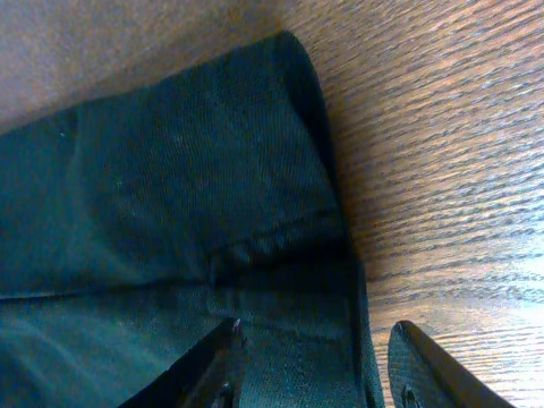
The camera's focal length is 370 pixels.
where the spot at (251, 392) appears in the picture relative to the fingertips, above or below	Below.
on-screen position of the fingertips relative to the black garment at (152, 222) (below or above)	Below.
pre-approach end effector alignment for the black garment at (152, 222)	Left by 6.0 cm / up by 0.9 cm.
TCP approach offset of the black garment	4.6 cm.
